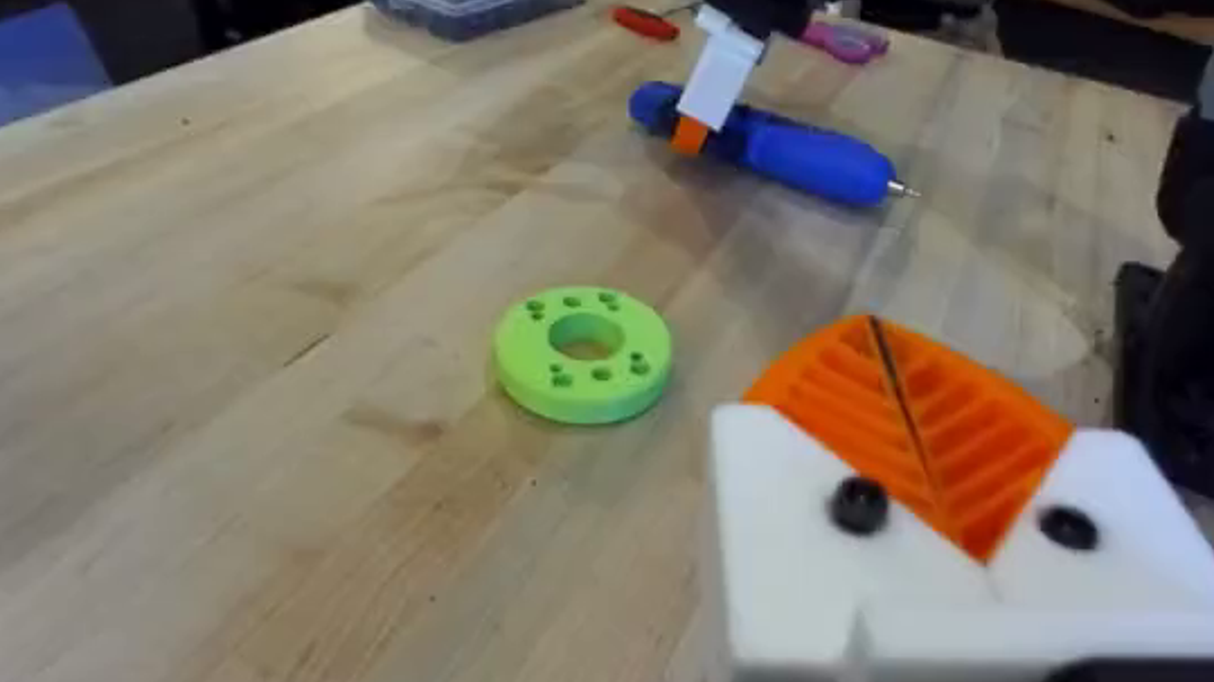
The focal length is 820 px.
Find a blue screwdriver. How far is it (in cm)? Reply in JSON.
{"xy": [818, 160], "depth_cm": 56.7}
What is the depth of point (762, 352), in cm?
44.9
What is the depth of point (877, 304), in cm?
49.7
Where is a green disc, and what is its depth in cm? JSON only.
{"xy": [582, 338], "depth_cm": 42.9}
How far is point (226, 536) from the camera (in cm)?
32.0
